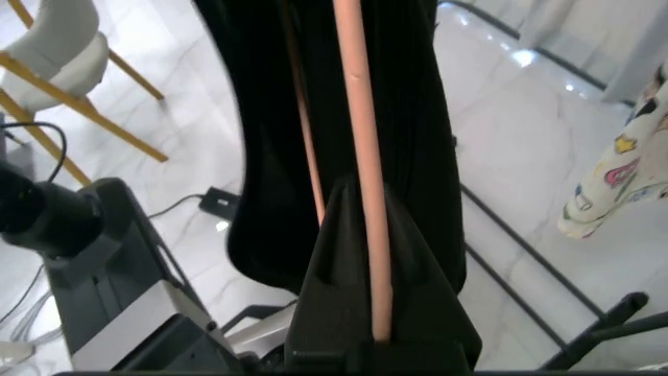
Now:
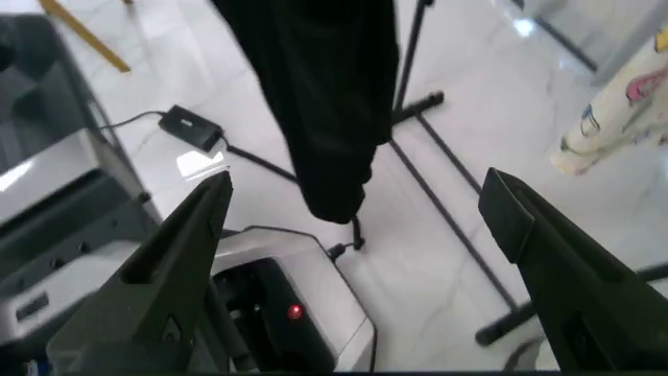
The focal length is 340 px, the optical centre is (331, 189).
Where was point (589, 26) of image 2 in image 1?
[588, 49]
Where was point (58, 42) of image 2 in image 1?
[130, 199]
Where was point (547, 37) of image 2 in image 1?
[548, 62]
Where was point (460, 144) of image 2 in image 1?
[481, 183]
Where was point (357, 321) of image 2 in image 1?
out of view
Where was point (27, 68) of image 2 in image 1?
[113, 230]
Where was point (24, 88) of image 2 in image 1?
[113, 249]
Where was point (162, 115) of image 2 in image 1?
[201, 197]
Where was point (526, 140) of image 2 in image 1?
[546, 169]
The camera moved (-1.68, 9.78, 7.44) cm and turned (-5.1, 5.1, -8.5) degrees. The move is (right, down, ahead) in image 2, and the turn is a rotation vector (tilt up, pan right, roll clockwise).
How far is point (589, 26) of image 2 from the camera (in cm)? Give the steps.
Match in image 1: (588, 49)
Lens distortion: small
Corrected for the turn = (588, 49) rotated by (5.1, -5.1, 8.5) degrees = (570, 60)
Parallax in y = 60 - 26 = 34 px
Pixels from centre = 60 - 189 = -129 px
Depth = (focal length * move down - pixels from centre * move ahead) / parallax = (340 * 9.78 - (-129) * 7.44) / 34 = (3325.2 - (-959.76)) / 34 = 4284.96 / 34 = 126.0 cm
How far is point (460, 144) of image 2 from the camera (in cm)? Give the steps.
Match in image 1: (481, 183)
Lens distortion: small
Corrected for the turn = (481, 183) rotated by (5.1, -5.1, 8.5) degrees = (448, 173)
Parallax in y = 173 - 144 = 29 px
Pixels from centre = 173 - 189 = -16 px
Depth = (focal length * move down - pixels from centre * move ahead) / parallax = (340 * 9.78 - (-16) * 7.44) / 29 = (3325.2 - (-119.04)) / 29 = 3444.24 / 29 = 118.8 cm
